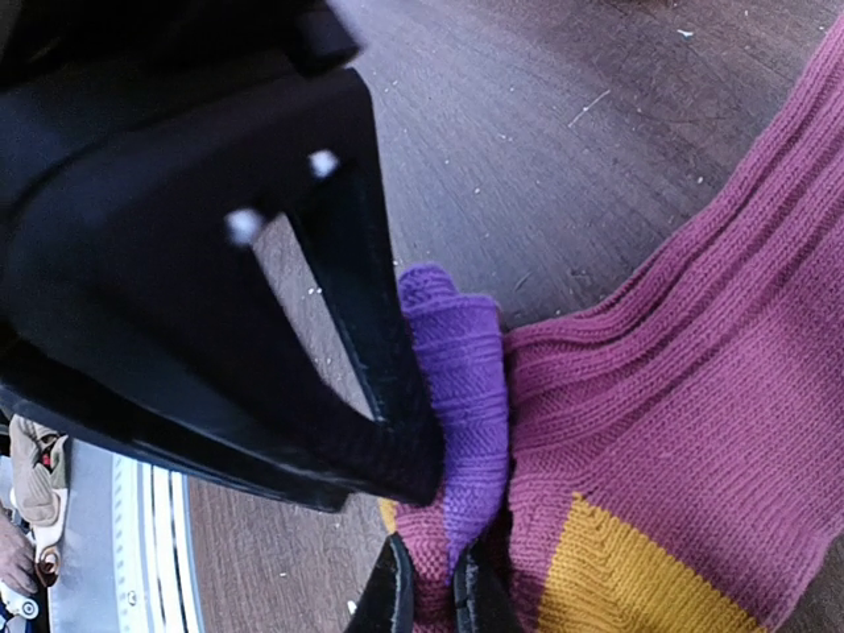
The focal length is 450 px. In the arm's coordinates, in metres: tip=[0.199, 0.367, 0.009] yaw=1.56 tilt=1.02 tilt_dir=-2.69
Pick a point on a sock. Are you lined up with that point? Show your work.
Sock: at (678, 488)
Where the gripper would land, going straight down: (458, 550)
Gap right in the picture ≈ 0.054 m
Gap up in the picture ≈ 0.010 m
Picture right, in the arm's axes = (cos(yaw), sin(yaw)) = (cos(1.56), sin(1.56)) = (0.011, 1.000)
Picture up, in the arm's axes = (-sin(yaw), cos(yaw)) = (-1.000, 0.011)
Move = gap right × picture right + gap up × picture up = 0.054 × (0.011, 1.000) + 0.010 × (-1.000, 0.011) = (-0.009, 0.054) m
Goal = tip + move = (0.199, 0.367) + (-0.009, 0.054) = (0.190, 0.421) m
Length of the move = √((-0.009)² + 0.054²) = 0.055 m
Lined up (within 0.02 m)? 0.055 ≥ 0.02, so no
